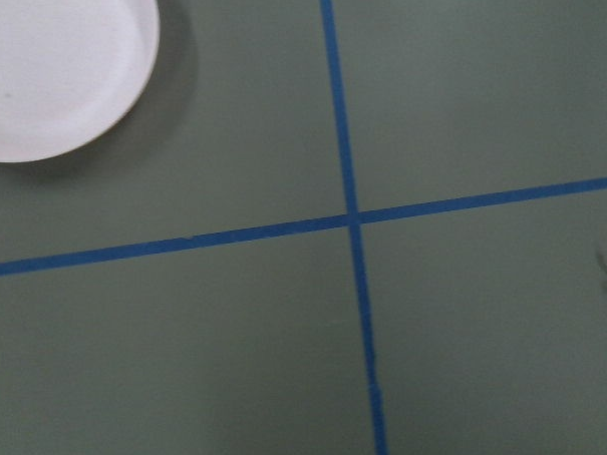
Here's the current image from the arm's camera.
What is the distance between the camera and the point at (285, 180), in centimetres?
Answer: 38.8 centimetres.
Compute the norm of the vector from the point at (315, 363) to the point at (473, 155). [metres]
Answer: 0.224 metres.
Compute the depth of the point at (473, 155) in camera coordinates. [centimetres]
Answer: 40.4 centimetres.
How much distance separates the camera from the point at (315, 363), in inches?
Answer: 15.2 inches.
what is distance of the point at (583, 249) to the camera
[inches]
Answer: 16.2 inches.
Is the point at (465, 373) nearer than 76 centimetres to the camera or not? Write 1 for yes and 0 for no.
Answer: 1
